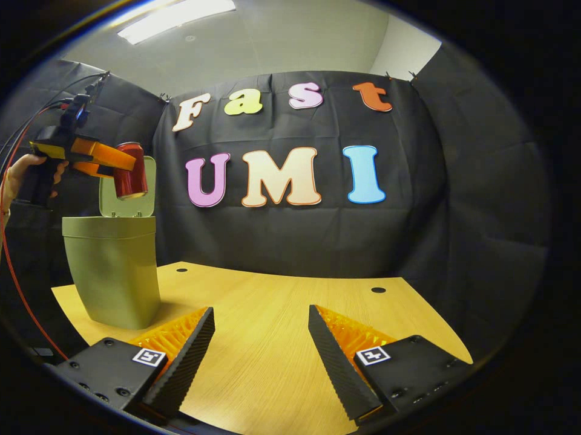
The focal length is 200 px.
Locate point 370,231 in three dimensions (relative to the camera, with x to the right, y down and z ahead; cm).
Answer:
(32.9, 5.7, 76.9)

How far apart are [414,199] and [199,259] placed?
3.571ft

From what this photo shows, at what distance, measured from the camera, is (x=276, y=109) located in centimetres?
85.3

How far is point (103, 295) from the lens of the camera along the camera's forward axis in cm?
22.7

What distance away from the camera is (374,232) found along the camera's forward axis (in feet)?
2.511

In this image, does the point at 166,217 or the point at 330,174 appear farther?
the point at 166,217

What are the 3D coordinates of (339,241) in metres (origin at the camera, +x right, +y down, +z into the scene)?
(0.203, 0.108, 0.796)

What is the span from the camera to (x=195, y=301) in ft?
1.622

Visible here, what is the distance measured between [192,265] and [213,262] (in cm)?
12.7

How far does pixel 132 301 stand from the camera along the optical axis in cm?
26.3

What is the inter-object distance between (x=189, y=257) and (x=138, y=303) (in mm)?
722

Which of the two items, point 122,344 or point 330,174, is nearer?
point 122,344

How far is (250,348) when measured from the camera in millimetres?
302

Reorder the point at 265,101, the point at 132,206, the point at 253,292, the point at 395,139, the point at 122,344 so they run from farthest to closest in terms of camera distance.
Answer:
the point at 265,101, the point at 395,139, the point at 253,292, the point at 132,206, the point at 122,344

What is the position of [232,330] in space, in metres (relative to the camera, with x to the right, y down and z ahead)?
(-0.123, 0.290, 0.369)

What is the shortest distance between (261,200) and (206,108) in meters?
0.740

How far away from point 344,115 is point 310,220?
58.0cm

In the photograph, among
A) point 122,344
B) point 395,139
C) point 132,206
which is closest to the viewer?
point 122,344

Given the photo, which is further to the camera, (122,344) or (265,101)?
(265,101)

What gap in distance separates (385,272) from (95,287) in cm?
97.7

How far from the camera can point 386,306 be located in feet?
1.647

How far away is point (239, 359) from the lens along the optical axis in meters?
0.263

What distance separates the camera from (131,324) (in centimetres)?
25.2
